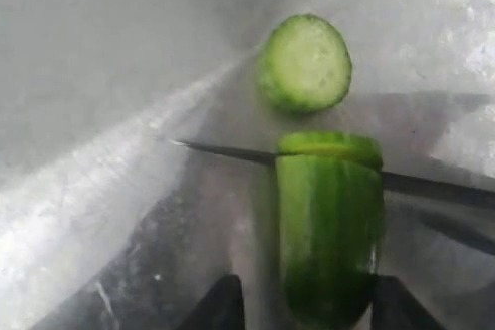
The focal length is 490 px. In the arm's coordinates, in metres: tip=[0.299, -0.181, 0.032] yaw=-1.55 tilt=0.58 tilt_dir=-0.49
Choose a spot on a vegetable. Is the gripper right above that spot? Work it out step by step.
Vegetable: pixel (326, 242)
Spot straight below the gripper: (307, 312)
Gap right in the picture ~ -0.001 m
Gap up in the picture ~ 0.016 m
Picture right, in the arm's axes = (cos(yaw), sin(yaw)) = (cos(-1.55), sin(-1.55)) = (0.021, -1.000)
Picture up, in the arm's axes = (-sin(yaw), cos(yaw)) = (1.000, 0.021)
Move = gap right * picture right + gap up * picture up = -0.001 * (0.021, -1.000) + 0.016 * (1.000, 0.021) = (0.016, 0.001) m
New position = tip + move = (0.299, -0.181) + (0.016, 0.001) = (0.315, -0.180) m
Distance to move = sqrt(0.016**2 + 0.001**2) = 0.016 m
Lined up (within 0.02 m)? 0.016 < 0.02, so yes
